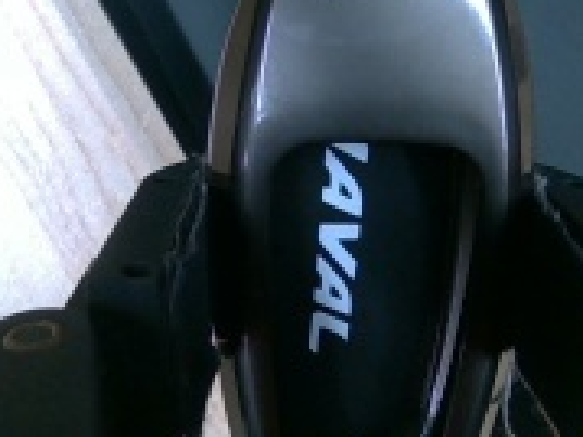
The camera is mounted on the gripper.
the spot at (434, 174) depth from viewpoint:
84 millimeters
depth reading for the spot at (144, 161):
184 millimeters
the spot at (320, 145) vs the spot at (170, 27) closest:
the spot at (320, 145)
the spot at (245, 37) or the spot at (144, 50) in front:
the spot at (245, 37)
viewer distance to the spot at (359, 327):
90 millimeters
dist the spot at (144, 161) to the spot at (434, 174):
115 millimeters
